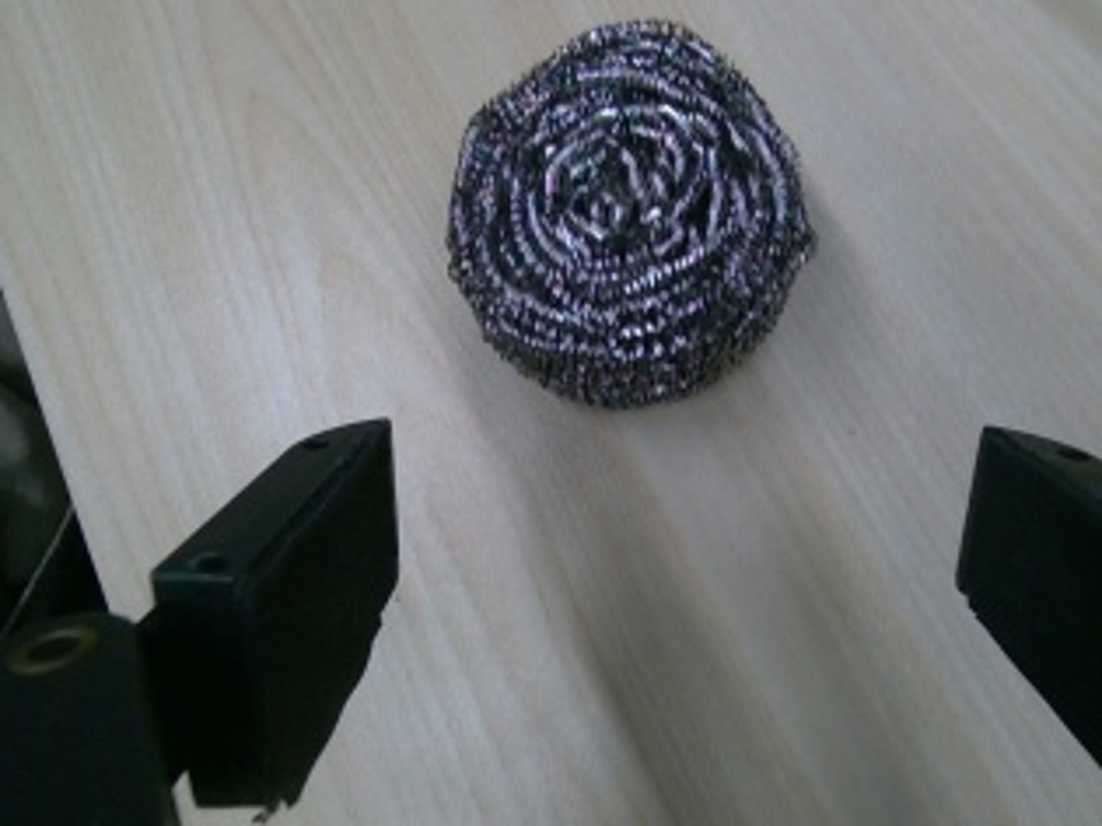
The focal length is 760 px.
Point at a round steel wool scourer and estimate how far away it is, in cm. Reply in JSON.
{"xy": [627, 239], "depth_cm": 11.1}
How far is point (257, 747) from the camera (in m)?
0.065
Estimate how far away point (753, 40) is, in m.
0.158
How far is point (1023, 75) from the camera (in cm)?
15.0
